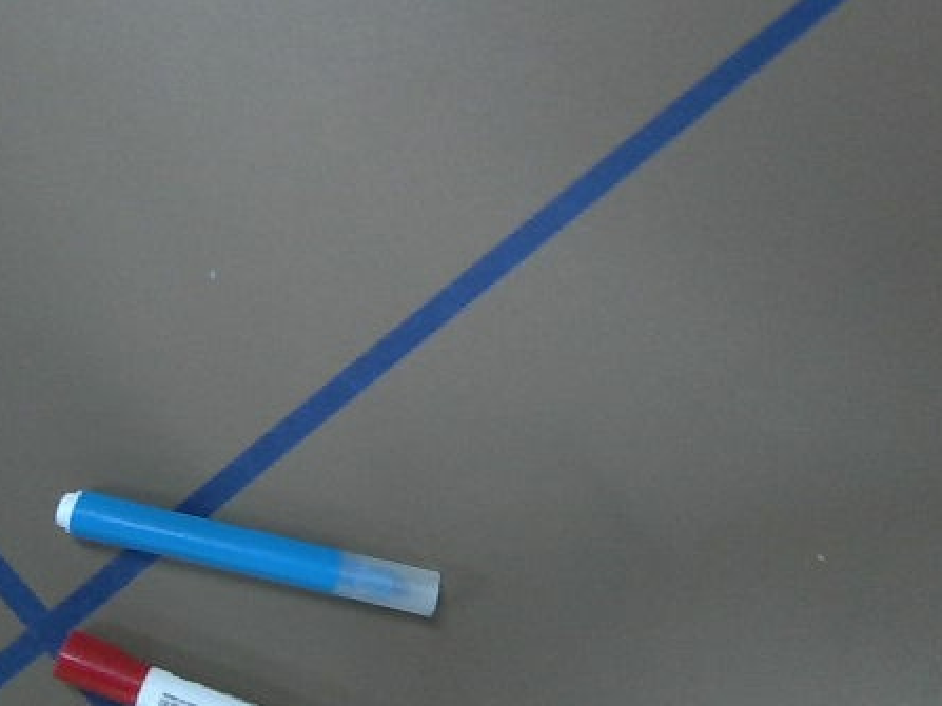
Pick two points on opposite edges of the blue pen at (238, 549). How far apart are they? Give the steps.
Physical size ≈ 13.3 cm
Endpoints: (57, 508), (437, 594)
Size in the image = sqrt((437 - 57)^2 + (594 - 508)^2) = 390 px
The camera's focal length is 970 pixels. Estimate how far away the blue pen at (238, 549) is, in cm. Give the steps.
Depth = focal length * physical size / size in the image = 970 * 13.3 / 390 = 33.1 cm
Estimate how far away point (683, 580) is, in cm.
34.1
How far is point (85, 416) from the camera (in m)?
0.341
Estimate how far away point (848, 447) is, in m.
0.338
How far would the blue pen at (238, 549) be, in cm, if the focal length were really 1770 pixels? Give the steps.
Depth = focal length * physical size / size in the image = 1770 * 13.3 / 390 = 60.4 cm
